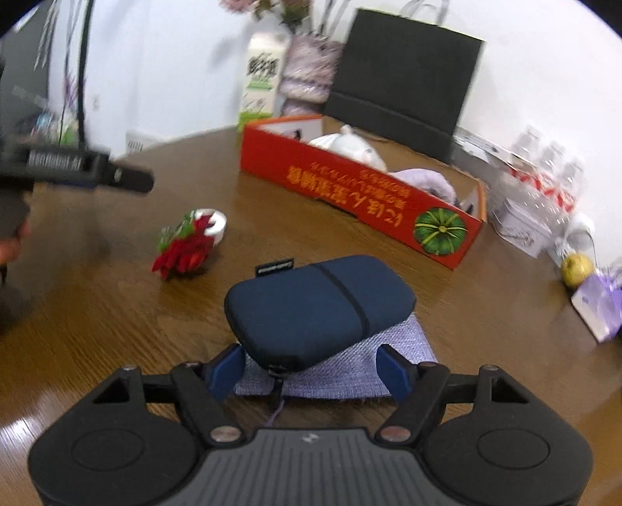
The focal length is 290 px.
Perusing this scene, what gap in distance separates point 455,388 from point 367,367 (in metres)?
0.096

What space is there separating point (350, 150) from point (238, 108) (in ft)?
1.945

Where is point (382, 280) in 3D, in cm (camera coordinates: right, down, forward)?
(5.2, 0.0, 20.8)

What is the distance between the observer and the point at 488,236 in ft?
1.407

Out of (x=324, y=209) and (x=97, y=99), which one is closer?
(x=324, y=209)

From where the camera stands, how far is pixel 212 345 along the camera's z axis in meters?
0.177

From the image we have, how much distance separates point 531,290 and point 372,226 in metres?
0.260

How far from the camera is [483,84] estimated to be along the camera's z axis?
0.412 meters

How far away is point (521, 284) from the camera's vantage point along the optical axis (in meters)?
0.336

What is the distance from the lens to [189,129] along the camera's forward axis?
823mm

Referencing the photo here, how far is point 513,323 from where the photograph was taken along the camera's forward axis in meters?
0.264

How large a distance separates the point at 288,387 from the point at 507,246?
464mm

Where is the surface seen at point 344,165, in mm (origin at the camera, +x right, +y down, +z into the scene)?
(37, -131, 308)

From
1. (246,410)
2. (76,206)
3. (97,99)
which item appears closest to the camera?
(246,410)

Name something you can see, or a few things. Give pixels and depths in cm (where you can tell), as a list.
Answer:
- white lid (214,225)
- purple woven mat (350,369)
- navy blue zip pouch (319,305): 16.3 cm

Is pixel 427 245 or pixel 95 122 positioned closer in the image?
pixel 427 245

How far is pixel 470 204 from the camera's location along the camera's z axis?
1.277 ft

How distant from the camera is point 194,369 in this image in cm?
9.0
